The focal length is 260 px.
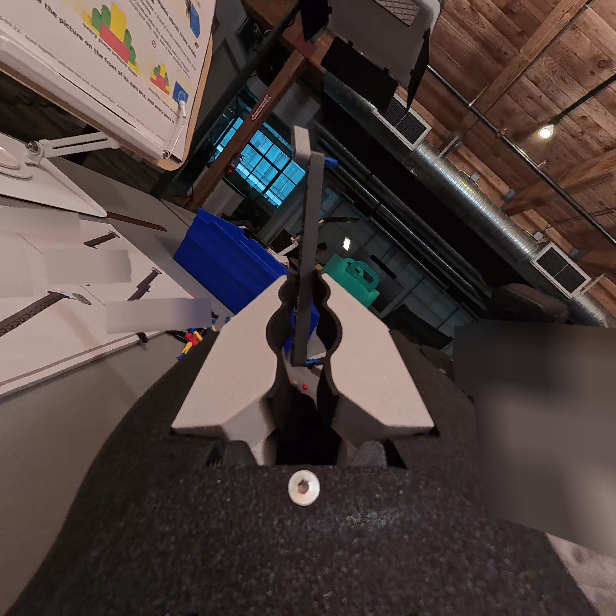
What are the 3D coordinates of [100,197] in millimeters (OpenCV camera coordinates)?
(-361, -193, 449)

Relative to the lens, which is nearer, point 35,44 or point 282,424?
point 282,424

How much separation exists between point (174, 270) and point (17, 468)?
0.341 m

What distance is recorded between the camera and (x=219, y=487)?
0.163 ft

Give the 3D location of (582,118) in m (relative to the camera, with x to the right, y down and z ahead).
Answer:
(2.547, -1.758, 2.398)

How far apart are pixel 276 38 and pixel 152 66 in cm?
47.7

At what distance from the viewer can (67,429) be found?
154 millimetres

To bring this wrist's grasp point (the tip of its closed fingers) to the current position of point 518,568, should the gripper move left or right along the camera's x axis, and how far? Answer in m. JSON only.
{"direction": "right", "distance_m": 0.033}

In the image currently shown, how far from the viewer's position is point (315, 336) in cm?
76.0

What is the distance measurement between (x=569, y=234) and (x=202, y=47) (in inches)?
197.10

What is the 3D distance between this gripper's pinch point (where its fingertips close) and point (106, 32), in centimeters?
35.9

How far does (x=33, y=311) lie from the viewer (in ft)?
0.628

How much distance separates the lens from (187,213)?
2.704ft

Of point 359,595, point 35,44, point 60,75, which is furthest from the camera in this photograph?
point 60,75

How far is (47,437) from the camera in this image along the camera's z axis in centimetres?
14.5

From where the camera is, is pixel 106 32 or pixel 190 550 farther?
pixel 106 32

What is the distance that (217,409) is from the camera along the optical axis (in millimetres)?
68

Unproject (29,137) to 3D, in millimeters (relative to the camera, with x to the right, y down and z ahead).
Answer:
(-2200, -1348, 2043)

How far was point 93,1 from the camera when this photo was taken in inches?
9.81

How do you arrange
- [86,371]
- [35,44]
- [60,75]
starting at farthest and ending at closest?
1. [60,75]
2. [35,44]
3. [86,371]

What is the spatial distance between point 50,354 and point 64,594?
195 mm

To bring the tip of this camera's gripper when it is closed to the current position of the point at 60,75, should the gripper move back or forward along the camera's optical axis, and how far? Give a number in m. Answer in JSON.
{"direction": "forward", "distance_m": 0.088}

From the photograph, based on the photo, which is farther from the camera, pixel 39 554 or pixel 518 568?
pixel 39 554

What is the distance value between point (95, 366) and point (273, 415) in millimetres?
200

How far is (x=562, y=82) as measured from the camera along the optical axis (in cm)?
229.2

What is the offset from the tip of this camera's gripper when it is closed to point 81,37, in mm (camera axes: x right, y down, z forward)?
(-217, -246, 95)

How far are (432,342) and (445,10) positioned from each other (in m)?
3.386
